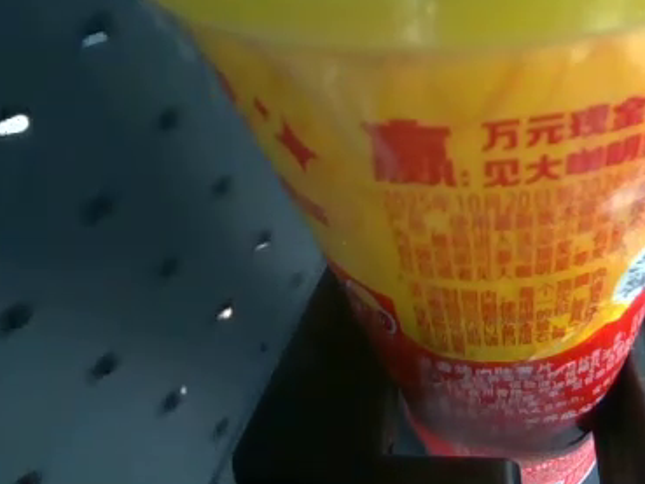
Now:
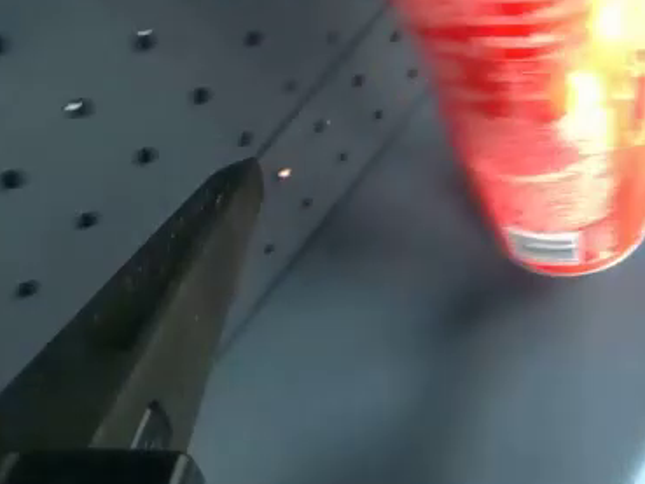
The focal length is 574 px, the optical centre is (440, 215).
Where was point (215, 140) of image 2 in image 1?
[186, 444]
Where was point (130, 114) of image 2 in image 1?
[87, 461]
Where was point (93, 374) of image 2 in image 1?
on the gripper
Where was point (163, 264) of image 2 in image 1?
on the gripper
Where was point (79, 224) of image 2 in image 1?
out of view
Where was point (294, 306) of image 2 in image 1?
out of view
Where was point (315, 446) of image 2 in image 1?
out of view
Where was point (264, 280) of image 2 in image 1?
out of view
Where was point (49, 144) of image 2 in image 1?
out of view
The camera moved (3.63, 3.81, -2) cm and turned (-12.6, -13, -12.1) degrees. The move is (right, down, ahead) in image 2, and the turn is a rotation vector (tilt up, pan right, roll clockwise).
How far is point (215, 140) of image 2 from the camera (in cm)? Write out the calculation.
Match in image 1: (186, 444)
Lens distortion: small
Corrected for the turn = (186, 444) rotated by (12.6, 13, 12.1) degrees = (314, 259)
Disparity in y = 259 - 140 = 119 px
Pixels from centre = 259 - 215 = 44 px
Depth = (focal length * move down - pixels from centre * move ahead) / disparity = (574 * 3.81 - 44 * (-2)) / 119 = (2186.94 - (-88)) / 119 = 2274.94 / 119 = 19.1 cm
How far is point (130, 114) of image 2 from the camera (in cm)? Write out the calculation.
Match in image 1: (87, 461)
Lens distortion: small
Corrected for the turn = (87, 461) rotated by (12.6, 13, 12.1) degrees = (235, 252)
Disparity in y = 252 - 114 = 138 px
Pixels from centre = 252 - 215 = 37 px
Depth = (focal length * move down - pixels from centre * move ahead) / disparity = (574 * 3.81 - 37 * (-2)) / 138 = (2186.94 - (-74)) / 138 = 2260.94 / 138 = 16.4 cm
